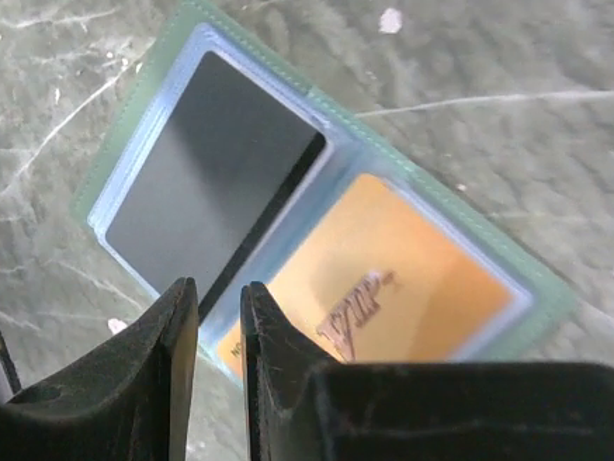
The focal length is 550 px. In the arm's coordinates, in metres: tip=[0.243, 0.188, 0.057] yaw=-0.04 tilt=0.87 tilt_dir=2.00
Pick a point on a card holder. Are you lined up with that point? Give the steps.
Card holder: pixel (233, 177)
Where the gripper would land if it went straight down: (296, 257)
Gap right in the image ≈ -0.025 m
Gap up in the image ≈ 0.027 m
Image right, in the arm's axes = (cos(yaw), sin(yaw)) = (cos(-0.04), sin(-0.04)) = (0.999, -0.040)
Image up, in the arm's axes = (-sin(yaw), cos(yaw)) = (0.040, 0.999)
Move = gap right × image right + gap up × image up = -0.025 × (0.999, -0.040) + 0.027 × (0.040, 0.999) = (-0.024, 0.028) m
Target = tip + move = (0.243, 0.188) + (-0.024, 0.028) = (0.219, 0.216) m
Length of the move = √((-0.024)² + 0.028²) = 0.037 m
Lined up (within 0.02 m)? 0.037 ≥ 0.02, so no
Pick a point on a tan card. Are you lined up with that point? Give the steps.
Tan card: pixel (377, 284)
Where the gripper would land if it went straight down: (296, 257)
Gap right in the image ≈ 0.028 m
Gap up in the image ≈ -0.006 m
Image right, in the arm's axes = (cos(yaw), sin(yaw)) = (cos(-0.04), sin(-0.04)) = (0.999, -0.040)
Image up, in the arm's axes = (-sin(yaw), cos(yaw)) = (0.040, 0.999)
Move = gap right × image right + gap up × image up = 0.028 × (0.999, -0.040) + (-0.006) × (0.040, 0.999) = (0.028, -0.007) m
Target = tip + move = (0.243, 0.188) + (0.028, -0.007) = (0.271, 0.181) m
Length of the move = √(0.028² + (-0.007)²) = 0.029 m
Lined up (within 0.02 m)? 0.029 ≥ 0.02, so no
